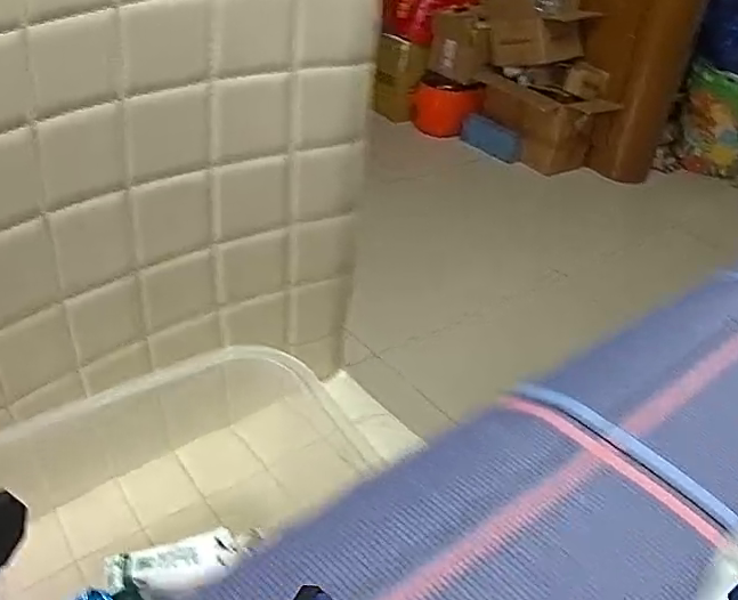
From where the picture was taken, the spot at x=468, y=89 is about 2.28 m away.
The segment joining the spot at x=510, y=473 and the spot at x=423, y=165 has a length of 2.01 m.
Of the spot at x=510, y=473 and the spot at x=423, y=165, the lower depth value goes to the spot at x=510, y=473.
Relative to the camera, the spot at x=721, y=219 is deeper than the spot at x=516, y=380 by 0.72 m.
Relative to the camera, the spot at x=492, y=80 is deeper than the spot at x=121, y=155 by 1.77 m.
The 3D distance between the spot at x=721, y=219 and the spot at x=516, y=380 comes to 1.21 m.
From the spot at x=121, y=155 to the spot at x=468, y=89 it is 1.98 m.
